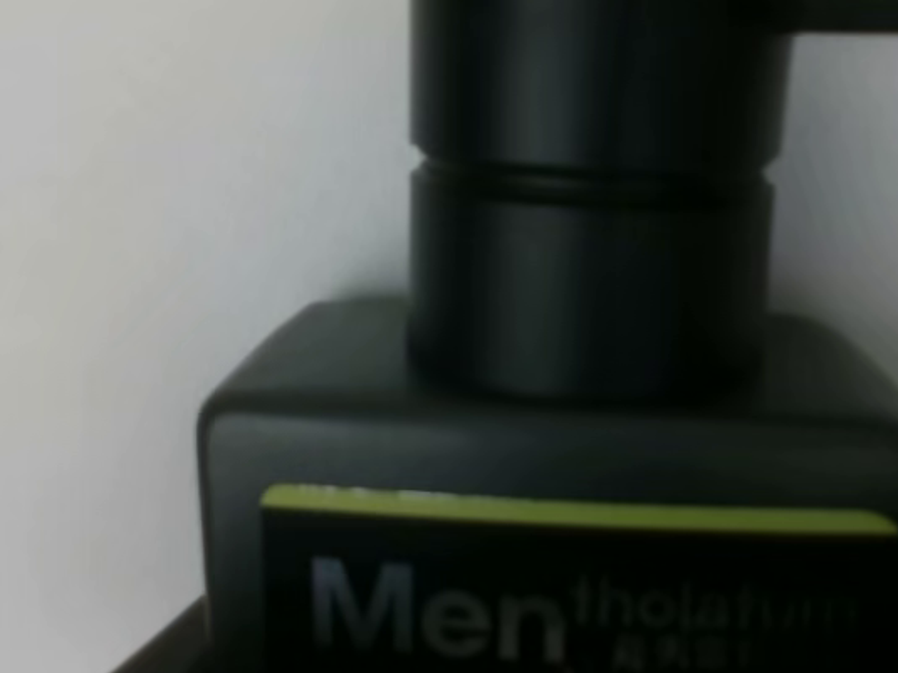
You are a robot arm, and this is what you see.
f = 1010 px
vertical TCP jog to the dark green pump bottle near (589, 484) in wrist frame	up: 4 centimetres
